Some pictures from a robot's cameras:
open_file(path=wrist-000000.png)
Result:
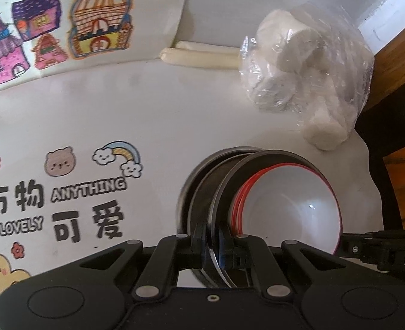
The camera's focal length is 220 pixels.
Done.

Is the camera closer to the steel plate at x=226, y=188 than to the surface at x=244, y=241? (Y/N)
N.
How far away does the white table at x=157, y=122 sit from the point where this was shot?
The depth is 10.3 inches.
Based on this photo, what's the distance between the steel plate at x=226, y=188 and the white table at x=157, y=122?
Roughly 5.9 inches.
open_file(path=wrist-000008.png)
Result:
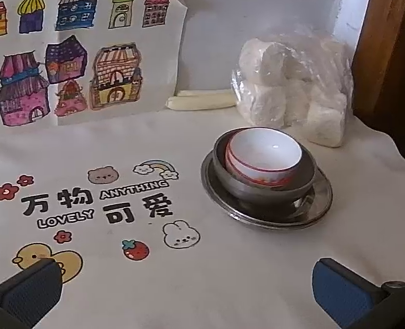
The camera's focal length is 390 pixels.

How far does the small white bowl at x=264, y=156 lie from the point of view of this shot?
It's roughly 17.8 inches from the lens.
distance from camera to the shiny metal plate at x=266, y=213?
The shiny metal plate at x=266, y=213 sits about 17.1 inches away.
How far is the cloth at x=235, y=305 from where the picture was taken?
14.2 inches or so.
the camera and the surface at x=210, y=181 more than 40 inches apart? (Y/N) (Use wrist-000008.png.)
N.
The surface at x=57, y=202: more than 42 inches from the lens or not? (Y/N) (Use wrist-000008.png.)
N.
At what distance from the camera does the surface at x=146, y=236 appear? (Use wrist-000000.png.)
It's roughly 8.5 inches from the lens.
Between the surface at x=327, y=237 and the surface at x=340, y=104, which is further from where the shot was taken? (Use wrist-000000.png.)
It would be the surface at x=340, y=104.
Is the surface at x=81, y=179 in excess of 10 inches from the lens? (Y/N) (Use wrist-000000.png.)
N.
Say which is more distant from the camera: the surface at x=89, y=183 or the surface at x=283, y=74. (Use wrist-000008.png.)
The surface at x=283, y=74, by depth.
